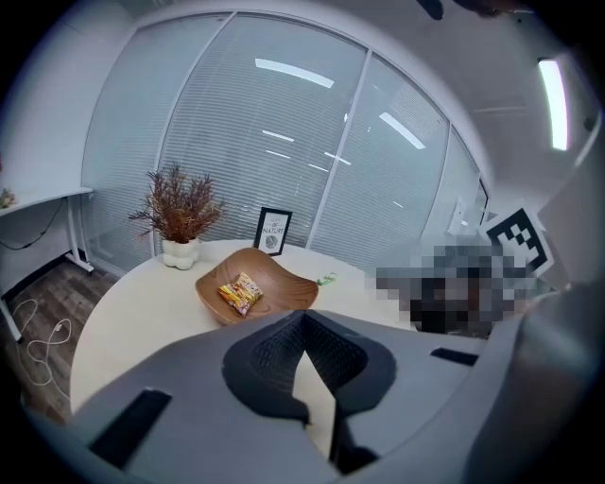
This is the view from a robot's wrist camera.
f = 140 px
How far away from the viewer does the bowl at column 274, row 284 sit, in centimetres? Roughly 37.2 cm.
Is the spot at column 247, row 198 nearer than 38 cm to the camera or not? no
How far does the camera sit from the spot at column 228, row 174, in centimetres? Looks like 72.1 cm.
What's the z-distance of the spot at column 253, row 233 from the camera, in centimetres? I'd estimate 86.5 cm.
If I'm looking through this camera, how far away is the spot at column 372, row 205, in centimetres? Looks like 93.9 cm.
Is the spot at column 337, row 218 nearer the camera than the spot at column 238, row 277, or is it the reverse? It looks like the spot at column 238, row 277 is nearer.
